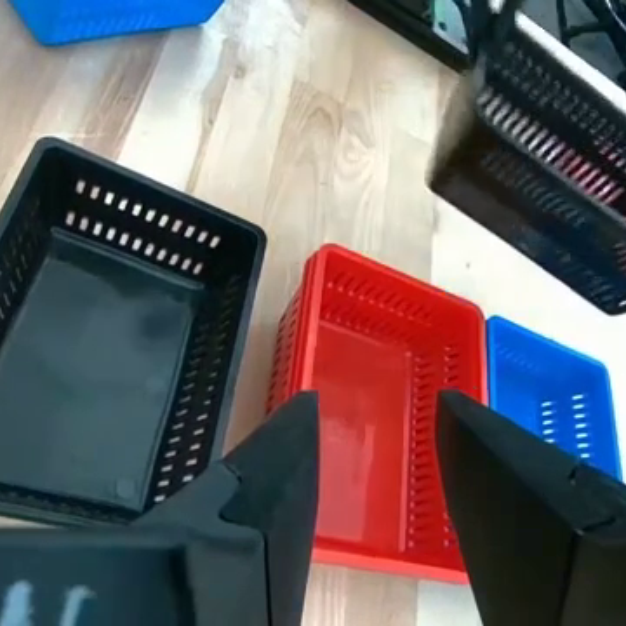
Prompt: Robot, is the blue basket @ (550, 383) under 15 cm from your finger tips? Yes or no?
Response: no

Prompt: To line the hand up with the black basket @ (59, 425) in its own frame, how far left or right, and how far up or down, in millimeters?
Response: left by 130 mm, down by 80 mm

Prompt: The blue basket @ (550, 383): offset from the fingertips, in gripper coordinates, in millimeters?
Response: right by 149 mm, down by 130 mm, forward by 261 mm

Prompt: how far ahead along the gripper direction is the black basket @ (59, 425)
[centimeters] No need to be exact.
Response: 12 cm

